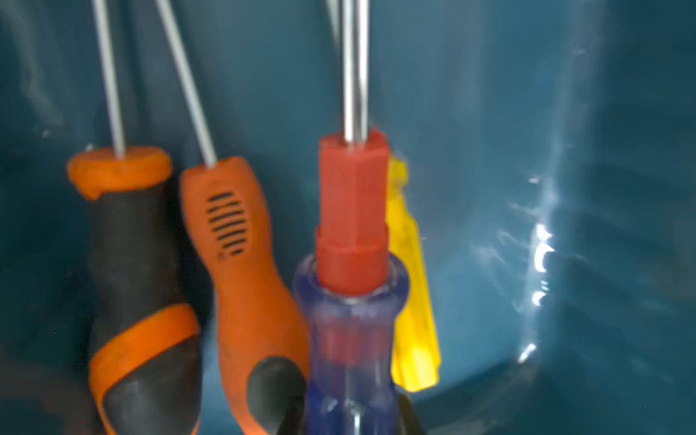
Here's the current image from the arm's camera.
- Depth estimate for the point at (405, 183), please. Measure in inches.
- Around 4.1 inches.
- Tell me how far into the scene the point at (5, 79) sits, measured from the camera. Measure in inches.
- The point at (5, 79) sits about 2.9 inches away.
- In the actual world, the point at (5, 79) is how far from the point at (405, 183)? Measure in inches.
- About 3.6 inches, straight-line.
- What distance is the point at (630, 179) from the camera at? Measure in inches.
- Close to 4.0 inches.
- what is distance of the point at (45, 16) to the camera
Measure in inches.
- The camera is 3.0 inches from the point at (45, 16).
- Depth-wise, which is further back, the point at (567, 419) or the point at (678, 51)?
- The more distant is the point at (567, 419).
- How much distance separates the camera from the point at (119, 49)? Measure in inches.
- Estimated at 3.1 inches.
